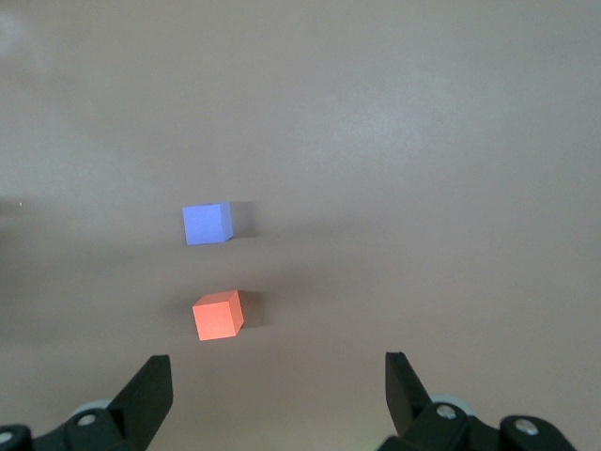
(1) Relative to where the hand is now, is the orange block at 218,310 left or right? Use a full sentence.
Solution: Relative to the end effector, the orange block at 218,310 falls on the left.
(2) What left-right and up-down translation of the end effector aligns it with the blue block at 208,223, leaving depth alone? Use a full sentence.
Solution: Pointing the fingers straight at the blue block at 208,223 calls for a shift of 13.3 centimeters to the left and 1.9 centimeters up.
(3) What is the depth gap between the gripper fingertips and the orange block at 218,310, along the approach direction only? Use a full sentence.
Solution: The fingertips would draw even with the orange block at 218,310 after a forward move of 41.1 centimeters.
(4) The blue block at 208,223 — how far ahead of the fingertips along the approach axis? Use a full sentence.
Solution: Along where the gripper points, the separation between its tips and the blue block at 208,223 is 40.7 centimeters.
